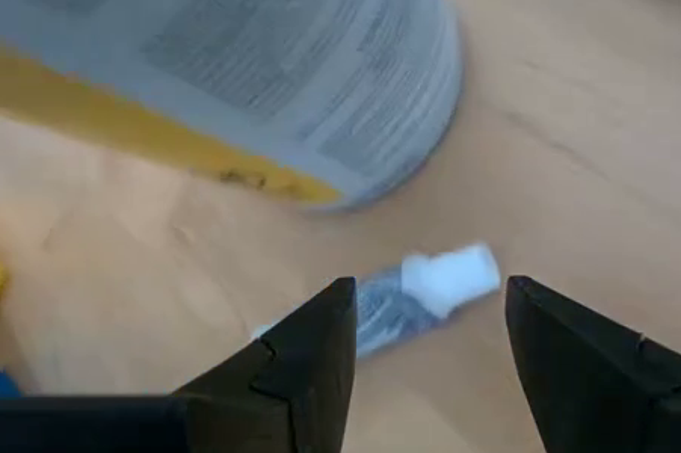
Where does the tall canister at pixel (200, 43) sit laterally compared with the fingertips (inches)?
Left by 1.7 inches.
